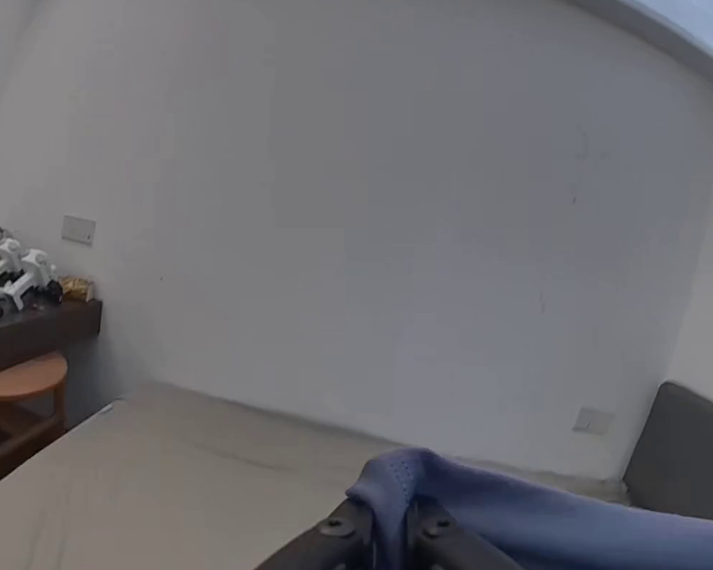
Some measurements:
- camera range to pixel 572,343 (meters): 1.36
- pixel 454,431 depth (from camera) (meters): 1.40
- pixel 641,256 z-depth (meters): 1.32
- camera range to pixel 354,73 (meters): 1.31
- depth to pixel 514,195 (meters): 1.32
